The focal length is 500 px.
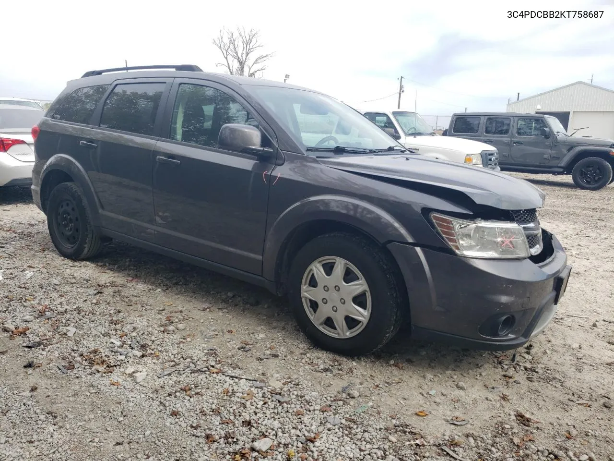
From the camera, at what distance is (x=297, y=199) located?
3.25 m

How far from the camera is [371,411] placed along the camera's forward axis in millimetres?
2670

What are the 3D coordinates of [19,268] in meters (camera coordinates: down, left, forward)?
(0.36, 2.73, 4.73)

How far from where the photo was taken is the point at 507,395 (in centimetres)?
290

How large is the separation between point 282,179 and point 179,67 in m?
1.72

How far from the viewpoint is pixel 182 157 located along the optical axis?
3.85 metres

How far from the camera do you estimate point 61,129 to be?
4.88m

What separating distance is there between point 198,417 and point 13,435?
85 cm

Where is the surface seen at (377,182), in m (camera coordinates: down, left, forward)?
(-0.29, -0.43, 3.01)

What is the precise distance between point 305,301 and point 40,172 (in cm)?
342

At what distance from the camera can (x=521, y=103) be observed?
139 feet

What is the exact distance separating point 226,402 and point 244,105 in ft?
6.72

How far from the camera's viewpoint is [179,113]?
4.00 meters

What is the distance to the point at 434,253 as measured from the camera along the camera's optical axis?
9.11ft

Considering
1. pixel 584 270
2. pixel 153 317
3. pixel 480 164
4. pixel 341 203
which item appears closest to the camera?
pixel 341 203

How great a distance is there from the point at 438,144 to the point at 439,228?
7.51 metres

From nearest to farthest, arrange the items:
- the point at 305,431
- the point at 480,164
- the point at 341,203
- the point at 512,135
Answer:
the point at 305,431
the point at 341,203
the point at 480,164
the point at 512,135

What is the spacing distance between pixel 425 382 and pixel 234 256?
5.16ft

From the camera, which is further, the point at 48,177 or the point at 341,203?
the point at 48,177

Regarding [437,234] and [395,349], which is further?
[395,349]

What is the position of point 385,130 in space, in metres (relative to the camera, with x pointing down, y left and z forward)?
(-0.97, -0.77, 4.86)

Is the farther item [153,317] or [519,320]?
[153,317]

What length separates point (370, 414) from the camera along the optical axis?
264 centimetres
